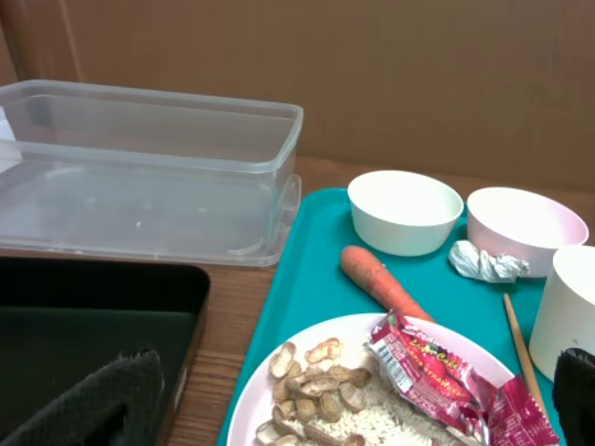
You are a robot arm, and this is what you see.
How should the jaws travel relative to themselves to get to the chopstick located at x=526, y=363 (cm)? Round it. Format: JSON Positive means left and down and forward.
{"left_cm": -12, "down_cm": 16, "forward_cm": 16}

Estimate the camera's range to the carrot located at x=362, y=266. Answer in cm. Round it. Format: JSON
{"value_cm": 36}

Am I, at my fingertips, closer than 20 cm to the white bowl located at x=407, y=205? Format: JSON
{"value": false}

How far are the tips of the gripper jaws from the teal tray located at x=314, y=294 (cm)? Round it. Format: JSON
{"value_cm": 26}

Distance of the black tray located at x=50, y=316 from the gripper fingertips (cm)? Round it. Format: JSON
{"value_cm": 31}

